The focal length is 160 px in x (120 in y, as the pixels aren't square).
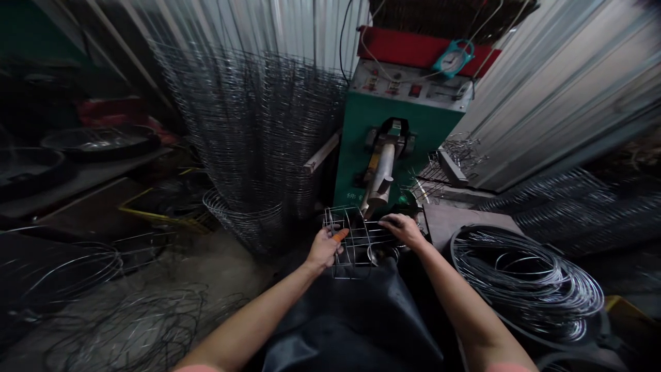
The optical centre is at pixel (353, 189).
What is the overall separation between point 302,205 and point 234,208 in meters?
0.308

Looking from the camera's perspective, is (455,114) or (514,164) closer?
(455,114)

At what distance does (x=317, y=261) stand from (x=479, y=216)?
0.834 m

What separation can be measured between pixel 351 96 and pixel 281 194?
597mm

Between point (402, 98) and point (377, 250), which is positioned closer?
point (402, 98)

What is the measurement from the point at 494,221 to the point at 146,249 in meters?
1.621

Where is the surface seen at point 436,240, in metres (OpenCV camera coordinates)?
(0.333, 0.273, 0.656)

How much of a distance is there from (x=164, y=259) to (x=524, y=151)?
7.914 feet

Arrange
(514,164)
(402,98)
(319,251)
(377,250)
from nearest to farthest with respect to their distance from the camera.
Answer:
(319,251) < (402,98) < (377,250) < (514,164)

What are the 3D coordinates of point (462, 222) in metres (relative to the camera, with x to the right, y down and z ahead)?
(0.513, 0.209, 0.769)

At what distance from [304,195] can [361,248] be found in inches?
20.73

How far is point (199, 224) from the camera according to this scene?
935 mm

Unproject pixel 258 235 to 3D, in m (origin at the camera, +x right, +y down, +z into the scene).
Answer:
(-0.464, 0.301, 0.797)

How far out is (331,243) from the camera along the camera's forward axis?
0.345 metres

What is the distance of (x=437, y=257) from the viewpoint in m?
0.329

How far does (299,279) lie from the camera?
30.0 cm

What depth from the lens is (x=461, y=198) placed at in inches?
63.50

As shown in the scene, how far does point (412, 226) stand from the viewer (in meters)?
0.367

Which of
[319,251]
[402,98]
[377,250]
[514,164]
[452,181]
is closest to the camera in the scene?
[319,251]

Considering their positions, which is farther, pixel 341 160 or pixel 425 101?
pixel 341 160

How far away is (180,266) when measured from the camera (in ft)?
2.890

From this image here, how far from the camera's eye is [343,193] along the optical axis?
0.885m

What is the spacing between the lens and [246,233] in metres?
0.736
